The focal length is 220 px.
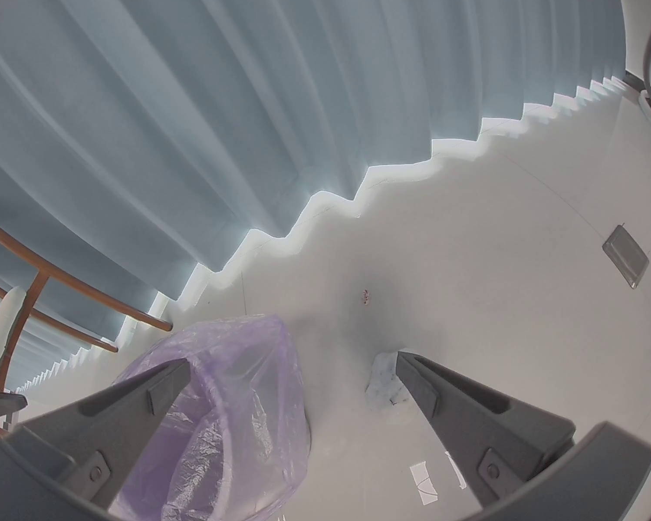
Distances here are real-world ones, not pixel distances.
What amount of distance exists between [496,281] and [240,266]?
0.58 m

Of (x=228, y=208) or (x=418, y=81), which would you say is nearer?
(x=418, y=81)

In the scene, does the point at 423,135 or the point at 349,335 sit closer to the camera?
the point at 349,335

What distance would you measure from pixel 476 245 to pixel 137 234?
0.78m

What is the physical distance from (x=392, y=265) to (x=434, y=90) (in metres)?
0.42

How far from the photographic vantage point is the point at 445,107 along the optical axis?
466 millimetres

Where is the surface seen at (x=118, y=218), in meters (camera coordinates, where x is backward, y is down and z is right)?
(-0.397, -0.099, -0.490)

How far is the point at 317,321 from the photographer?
44.0cm

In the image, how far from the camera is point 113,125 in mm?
268

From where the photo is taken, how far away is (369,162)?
1.766 feet

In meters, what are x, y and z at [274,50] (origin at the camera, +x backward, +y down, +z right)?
(-0.293, -0.364, -0.076)

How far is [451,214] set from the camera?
1.552ft

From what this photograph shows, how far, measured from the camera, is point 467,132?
1.727 feet

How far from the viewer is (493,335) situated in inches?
12.91

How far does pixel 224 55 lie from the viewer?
0.29 metres

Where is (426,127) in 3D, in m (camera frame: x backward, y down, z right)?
(-0.498, -0.327, 0.262)

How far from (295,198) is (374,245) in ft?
0.76

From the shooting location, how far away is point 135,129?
0.29 meters

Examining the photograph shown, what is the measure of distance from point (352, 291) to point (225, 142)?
1.244 ft

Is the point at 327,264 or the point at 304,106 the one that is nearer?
the point at 304,106

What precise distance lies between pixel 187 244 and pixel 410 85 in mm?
641
